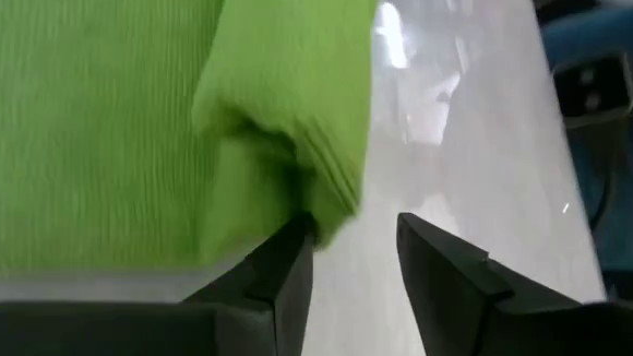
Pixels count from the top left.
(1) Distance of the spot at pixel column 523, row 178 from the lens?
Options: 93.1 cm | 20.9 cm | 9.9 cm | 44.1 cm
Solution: 20.9 cm
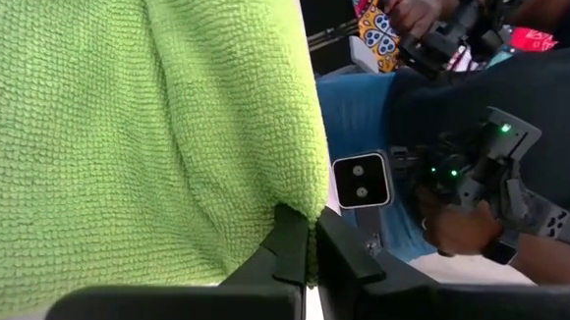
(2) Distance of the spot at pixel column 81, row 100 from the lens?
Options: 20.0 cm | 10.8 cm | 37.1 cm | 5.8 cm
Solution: 10.8 cm
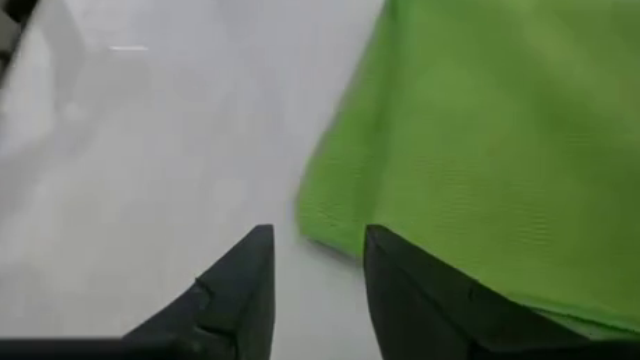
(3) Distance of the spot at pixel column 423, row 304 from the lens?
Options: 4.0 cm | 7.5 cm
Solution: 7.5 cm
